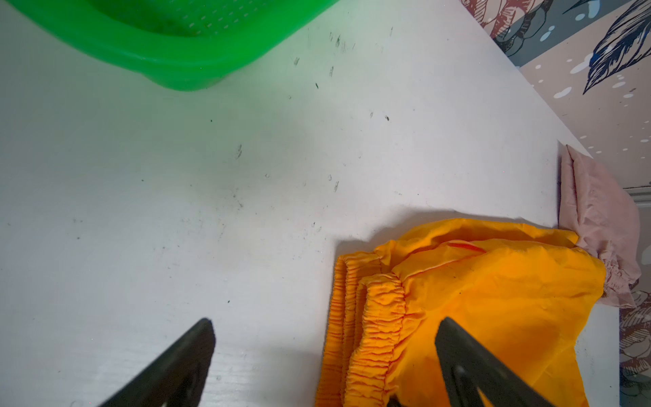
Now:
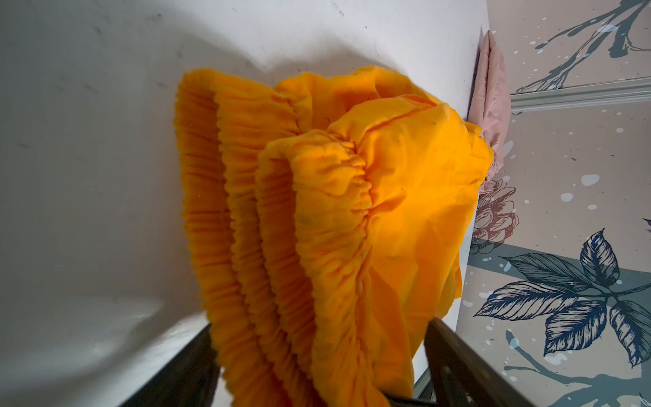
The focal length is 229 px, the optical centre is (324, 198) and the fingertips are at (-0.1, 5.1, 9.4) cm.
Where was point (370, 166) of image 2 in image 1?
[407, 293]
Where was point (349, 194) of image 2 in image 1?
[390, 305]
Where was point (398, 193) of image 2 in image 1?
[420, 310]
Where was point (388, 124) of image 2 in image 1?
[421, 273]
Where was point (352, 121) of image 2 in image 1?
[401, 270]
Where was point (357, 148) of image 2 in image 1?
[402, 283]
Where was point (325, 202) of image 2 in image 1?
[376, 306]
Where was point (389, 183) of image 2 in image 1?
[413, 304]
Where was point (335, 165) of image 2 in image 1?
[385, 292]
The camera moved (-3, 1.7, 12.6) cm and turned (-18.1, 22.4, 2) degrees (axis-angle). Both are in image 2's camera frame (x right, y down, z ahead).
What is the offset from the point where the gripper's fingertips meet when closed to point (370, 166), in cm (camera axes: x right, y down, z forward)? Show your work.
Same point in image 1: (407, 293)
Lens distortion: small
With the camera's turn undone = (407, 293) rotated by (18.1, -22.4, -2) degrees = (313, 211)
Parallax in x = 313 - 370 = -57 px
Pixels from centre = 313 - 324 = -11 px
Depth = (focal length · move right - pixels from centre · move ahead) / parallax = (229 · (-3) - (-11) · 12.6) / (-57) = (-687 - (-138.6)) / (-57) = -548.4 / (-57) = 9.6 cm
Right of the camera = (x - centre x) · depth / focal length = (370 - 324) · 9.6 / 229 = 1.9 cm
Down from the camera = (y - centre y) · depth / focal length = (166 - 198) · 9.6 / 229 = -1.3 cm
Offset = (right, down, depth) - fingertips = (1.9, -1.3, 9.6) - (-0.1, 5.1, 9.4) = (2.0, -6.4, 0.2) cm
Would the fingertips close on that exact spot? no
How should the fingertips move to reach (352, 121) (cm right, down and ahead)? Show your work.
Same point in image 1: (401, 270)
Lens distortion: small, but non-square pixels can throw off triangulation
Estimated depth ≈ 9.5 cm
Right of the camera ≈ 1.2 cm
Down from the camera ≈ -2.9 cm
Offset = (right, down, depth) - fingertips = (1.2, -2.9, 9.5) - (-0.1, 5.1, 9.4) = (1.3, -8.0, 0.1) cm
Would the fingertips close on that exact spot? no
